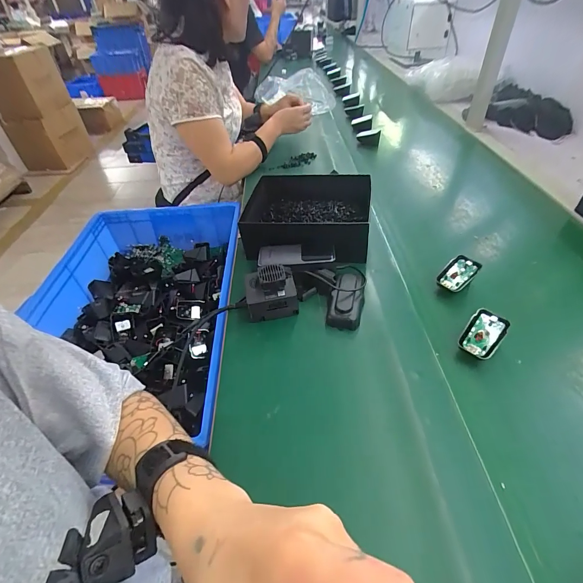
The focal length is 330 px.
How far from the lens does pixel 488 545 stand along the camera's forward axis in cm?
29.9

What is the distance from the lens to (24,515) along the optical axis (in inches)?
7.22

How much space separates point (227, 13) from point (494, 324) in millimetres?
953

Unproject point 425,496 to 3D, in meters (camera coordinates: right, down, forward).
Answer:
(0.138, 0.212, 0.340)

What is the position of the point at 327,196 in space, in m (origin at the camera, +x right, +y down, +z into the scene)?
(0.078, -0.206, 0.712)

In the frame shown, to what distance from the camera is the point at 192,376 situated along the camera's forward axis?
2.164 feet

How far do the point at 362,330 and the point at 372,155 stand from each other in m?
0.742

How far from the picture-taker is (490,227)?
4.046ft

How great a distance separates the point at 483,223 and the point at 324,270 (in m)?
0.989

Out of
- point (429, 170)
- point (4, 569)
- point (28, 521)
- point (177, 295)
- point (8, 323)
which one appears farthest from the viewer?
point (429, 170)

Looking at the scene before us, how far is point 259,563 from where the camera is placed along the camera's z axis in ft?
0.485

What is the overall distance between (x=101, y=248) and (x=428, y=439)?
2.816ft

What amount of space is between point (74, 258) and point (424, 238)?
1.046m

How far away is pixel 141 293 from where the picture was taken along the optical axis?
0.796 metres

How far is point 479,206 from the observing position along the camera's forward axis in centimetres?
121.4

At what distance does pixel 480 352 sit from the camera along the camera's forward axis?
17.27 inches

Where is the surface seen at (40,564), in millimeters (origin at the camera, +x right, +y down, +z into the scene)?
(-137, 149, 180)

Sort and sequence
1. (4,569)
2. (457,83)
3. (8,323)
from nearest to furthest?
1. (4,569)
2. (8,323)
3. (457,83)

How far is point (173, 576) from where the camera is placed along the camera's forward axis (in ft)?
1.056

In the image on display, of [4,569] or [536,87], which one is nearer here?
[4,569]

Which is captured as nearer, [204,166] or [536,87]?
[204,166]

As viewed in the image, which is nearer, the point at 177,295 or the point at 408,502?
the point at 408,502

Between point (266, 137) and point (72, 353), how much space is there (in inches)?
36.28
